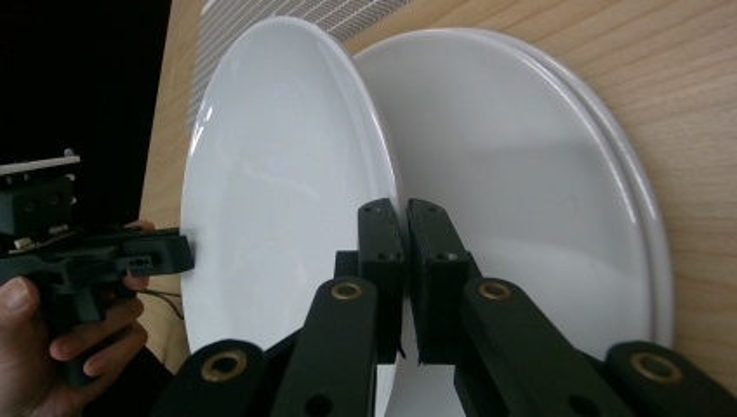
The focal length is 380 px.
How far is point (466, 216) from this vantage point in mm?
143

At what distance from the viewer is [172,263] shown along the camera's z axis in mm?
233

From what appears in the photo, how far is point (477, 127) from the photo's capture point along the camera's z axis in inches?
5.45

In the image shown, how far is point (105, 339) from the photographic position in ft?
0.858

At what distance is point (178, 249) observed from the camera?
234 millimetres

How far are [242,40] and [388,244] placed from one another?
0.151m

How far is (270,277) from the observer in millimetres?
206

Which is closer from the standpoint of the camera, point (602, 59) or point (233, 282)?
point (602, 59)

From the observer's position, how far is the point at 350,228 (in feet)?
0.535

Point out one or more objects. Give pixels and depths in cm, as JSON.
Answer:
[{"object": "held plate", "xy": [278, 190], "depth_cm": 20.3}]

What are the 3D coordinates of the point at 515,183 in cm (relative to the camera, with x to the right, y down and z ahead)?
(5.0, -0.9, 12.8)

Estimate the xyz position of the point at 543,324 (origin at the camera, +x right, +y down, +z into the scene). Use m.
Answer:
(0.029, 0.019, 0.061)

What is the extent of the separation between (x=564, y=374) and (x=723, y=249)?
0.078m

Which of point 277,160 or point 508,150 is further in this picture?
point 277,160

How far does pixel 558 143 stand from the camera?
0.108 metres

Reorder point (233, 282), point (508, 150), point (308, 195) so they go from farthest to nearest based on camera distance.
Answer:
point (233, 282)
point (308, 195)
point (508, 150)

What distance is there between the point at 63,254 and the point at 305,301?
153mm

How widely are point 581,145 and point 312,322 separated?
85mm
